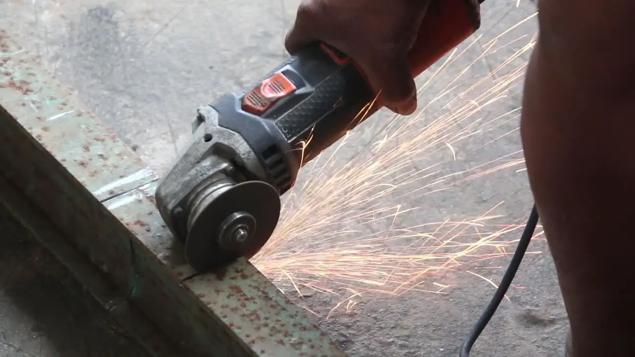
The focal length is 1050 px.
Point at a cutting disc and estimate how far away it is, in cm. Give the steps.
Pixel: (218, 216)
Endpoints: (187, 261), (275, 190)
Apparent size = sqrt((275 - 187)^2 + (261 - 190)^2) = 113 px
Physical size: about 10.2 cm
Depth = focal length * physical size / apparent size = 1050 * 10.2 / 113 = 94.8 cm
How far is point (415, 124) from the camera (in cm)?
140.0
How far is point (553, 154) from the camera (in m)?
0.745
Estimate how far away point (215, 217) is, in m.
0.935
